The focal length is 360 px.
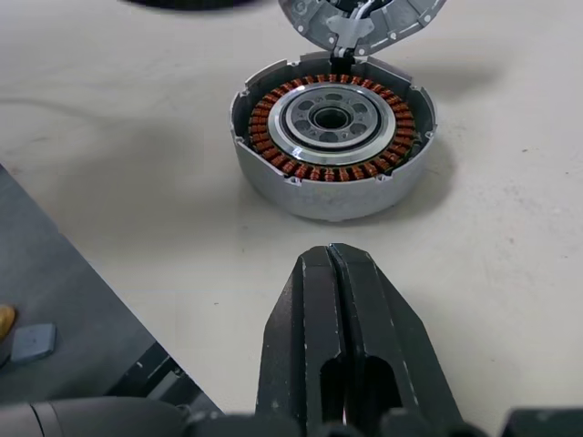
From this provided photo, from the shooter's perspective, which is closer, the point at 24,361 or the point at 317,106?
the point at 317,106

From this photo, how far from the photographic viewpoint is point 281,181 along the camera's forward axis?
0.147 meters

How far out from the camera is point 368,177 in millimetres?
152

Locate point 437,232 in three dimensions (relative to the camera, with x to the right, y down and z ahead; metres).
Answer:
(0.066, 0.006, 0.156)

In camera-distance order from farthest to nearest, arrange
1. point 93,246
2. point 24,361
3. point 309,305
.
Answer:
1. point 24,361
2. point 93,246
3. point 309,305

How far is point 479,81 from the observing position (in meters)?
0.216

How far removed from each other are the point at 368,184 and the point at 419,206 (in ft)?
0.126

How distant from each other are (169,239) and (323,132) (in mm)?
84

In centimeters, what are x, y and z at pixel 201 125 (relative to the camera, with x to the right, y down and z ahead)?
(-4.8, -5.3, 20.5)

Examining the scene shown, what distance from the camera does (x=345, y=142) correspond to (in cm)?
15.8

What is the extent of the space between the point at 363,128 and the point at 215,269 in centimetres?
9.2

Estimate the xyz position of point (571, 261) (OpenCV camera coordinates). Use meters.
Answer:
(0.115, 0.018, 0.144)

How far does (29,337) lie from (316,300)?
3.976 ft

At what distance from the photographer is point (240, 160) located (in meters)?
0.169

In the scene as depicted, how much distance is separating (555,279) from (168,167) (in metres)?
0.179

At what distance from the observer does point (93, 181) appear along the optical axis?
0.597 ft

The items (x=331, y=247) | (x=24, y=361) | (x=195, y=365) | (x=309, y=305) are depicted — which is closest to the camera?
(x=309, y=305)

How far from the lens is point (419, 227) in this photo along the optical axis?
0.158 meters

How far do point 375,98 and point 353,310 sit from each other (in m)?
0.135

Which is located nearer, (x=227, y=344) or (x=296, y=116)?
(x=227, y=344)

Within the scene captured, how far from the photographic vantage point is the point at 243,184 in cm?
17.7

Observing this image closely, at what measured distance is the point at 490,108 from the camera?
0.201 m

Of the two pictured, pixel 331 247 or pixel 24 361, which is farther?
pixel 24 361
